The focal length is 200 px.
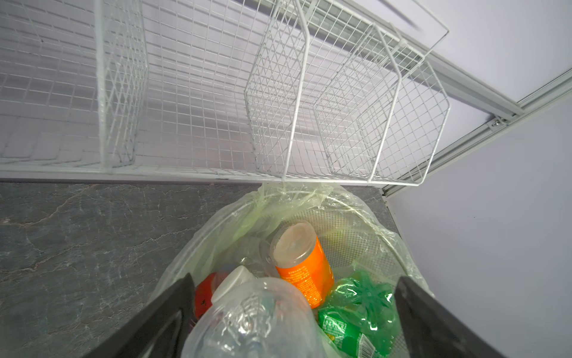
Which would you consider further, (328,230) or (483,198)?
(483,198)

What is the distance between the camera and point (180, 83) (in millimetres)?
271

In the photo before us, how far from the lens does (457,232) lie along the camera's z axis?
1.973ft

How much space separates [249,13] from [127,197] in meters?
0.37

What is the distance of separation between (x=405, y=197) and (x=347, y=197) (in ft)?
2.08

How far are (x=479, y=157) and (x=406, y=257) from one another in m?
0.55

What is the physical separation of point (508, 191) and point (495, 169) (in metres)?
0.06

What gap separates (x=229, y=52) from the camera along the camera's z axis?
25.0 cm

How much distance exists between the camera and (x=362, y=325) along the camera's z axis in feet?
0.72

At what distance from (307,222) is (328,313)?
3.95 inches

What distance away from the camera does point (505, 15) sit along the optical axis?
295mm

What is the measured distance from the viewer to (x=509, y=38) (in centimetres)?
33.1

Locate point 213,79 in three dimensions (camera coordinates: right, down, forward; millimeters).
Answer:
(-105, -124, 275)

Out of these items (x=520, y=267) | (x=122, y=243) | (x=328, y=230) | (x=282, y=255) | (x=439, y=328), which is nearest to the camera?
(x=439, y=328)

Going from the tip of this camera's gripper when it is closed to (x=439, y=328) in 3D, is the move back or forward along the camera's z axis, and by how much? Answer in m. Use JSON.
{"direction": "back", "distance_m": 0.028}

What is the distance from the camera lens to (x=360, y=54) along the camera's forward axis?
287 mm

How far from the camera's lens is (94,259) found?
1.060 ft

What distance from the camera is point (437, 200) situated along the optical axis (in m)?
0.65

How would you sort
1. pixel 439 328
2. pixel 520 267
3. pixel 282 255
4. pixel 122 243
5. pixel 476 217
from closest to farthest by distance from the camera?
pixel 439 328 < pixel 282 255 < pixel 122 243 < pixel 520 267 < pixel 476 217

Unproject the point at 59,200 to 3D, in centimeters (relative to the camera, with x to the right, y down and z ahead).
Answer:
(-38.9, 3.9, 33.9)

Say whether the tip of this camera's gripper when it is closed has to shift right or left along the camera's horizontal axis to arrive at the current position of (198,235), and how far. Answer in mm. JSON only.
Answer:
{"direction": "left", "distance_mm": 65}

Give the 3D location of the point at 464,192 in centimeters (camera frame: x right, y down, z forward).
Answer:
(51.3, 4.6, 59.0)

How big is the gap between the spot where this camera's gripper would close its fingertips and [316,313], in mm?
186

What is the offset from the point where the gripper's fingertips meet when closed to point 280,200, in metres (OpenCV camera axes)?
(-0.008, -0.029, 0.104)

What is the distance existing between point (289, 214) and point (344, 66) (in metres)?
0.22

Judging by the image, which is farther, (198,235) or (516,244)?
(516,244)
